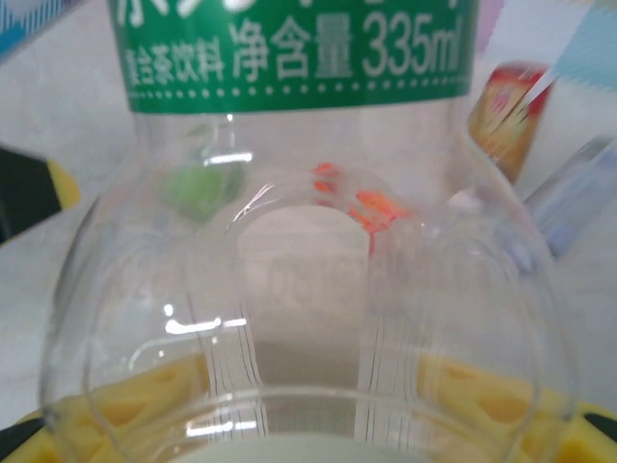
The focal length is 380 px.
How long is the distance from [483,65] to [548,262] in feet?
0.942

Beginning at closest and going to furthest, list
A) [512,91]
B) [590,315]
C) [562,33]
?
[590,315], [512,91], [562,33]

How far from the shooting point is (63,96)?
50.7 cm

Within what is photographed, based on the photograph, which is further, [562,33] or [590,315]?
[562,33]

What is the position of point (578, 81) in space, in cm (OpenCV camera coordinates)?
(34.9, -19.2, 47.6)

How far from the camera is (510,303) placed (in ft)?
1.130

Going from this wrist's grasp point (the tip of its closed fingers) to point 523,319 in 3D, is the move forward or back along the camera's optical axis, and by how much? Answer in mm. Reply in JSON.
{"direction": "forward", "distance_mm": 244}

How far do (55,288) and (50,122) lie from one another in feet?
0.798

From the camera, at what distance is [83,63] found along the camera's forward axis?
53.9cm

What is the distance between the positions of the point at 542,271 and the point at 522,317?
0.052 meters

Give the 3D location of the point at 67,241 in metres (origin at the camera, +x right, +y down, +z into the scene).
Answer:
(-0.249, 0.009, 0.397)

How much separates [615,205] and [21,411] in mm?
588

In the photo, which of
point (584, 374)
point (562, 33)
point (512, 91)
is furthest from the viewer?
point (562, 33)

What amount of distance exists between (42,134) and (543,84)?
1.908 feet

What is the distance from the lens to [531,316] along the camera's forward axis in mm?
337

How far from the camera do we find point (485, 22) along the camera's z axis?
0.481 meters

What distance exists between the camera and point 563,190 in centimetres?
34.2

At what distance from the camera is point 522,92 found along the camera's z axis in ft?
1.235

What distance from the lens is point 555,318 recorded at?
333 mm

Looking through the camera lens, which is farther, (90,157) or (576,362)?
(90,157)

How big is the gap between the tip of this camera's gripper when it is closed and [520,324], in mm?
312

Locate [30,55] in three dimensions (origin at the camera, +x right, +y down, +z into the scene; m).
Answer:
(-0.404, -0.262, 0.554)

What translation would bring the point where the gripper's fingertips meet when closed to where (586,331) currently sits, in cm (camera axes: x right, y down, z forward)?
(24.4, 5.0, 23.3)

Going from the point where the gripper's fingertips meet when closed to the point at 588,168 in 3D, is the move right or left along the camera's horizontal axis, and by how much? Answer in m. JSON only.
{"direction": "right", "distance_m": 0.261}

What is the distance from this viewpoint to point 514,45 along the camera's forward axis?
48.7 cm

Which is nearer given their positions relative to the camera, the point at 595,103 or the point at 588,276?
the point at 588,276

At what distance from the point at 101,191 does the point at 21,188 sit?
8.34 inches
